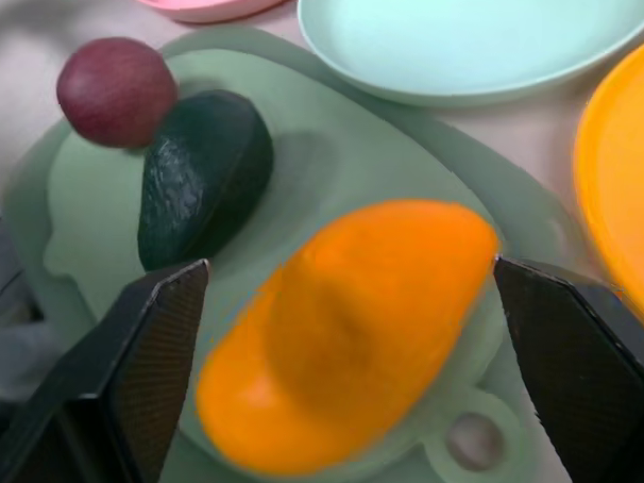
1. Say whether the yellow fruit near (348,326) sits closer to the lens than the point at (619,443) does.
No
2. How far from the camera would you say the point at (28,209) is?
25.2 cm
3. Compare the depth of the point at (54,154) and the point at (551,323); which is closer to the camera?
The point at (551,323)
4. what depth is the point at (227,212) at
17.4 cm
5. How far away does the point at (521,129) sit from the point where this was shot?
19.5 cm
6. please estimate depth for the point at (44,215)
24.6 cm
